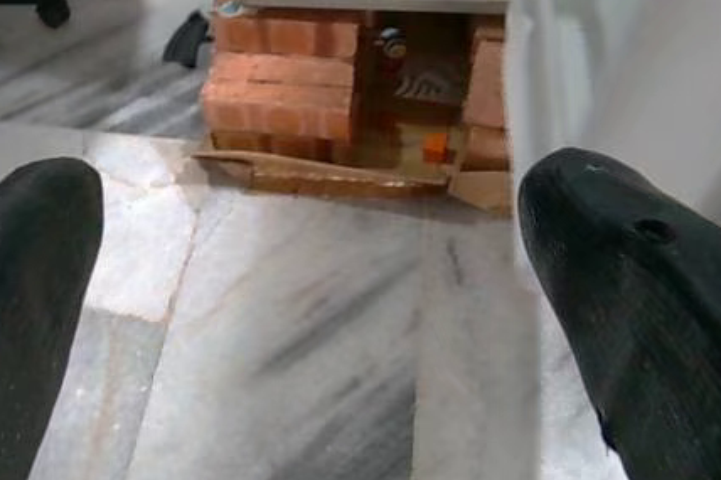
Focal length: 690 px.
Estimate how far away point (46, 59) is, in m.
1.197
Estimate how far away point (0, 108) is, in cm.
113.7
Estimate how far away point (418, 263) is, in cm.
87.9
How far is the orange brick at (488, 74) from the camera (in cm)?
85.2
